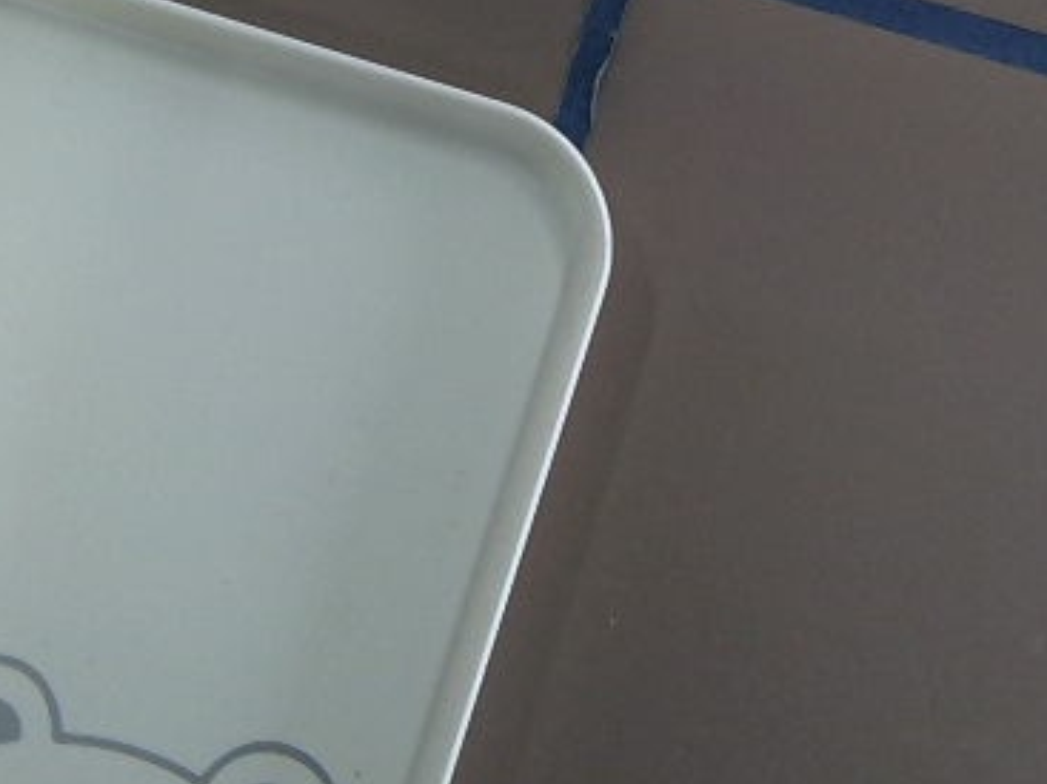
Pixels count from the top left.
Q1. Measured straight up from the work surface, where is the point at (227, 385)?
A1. 0 mm

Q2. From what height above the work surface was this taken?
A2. 319 mm

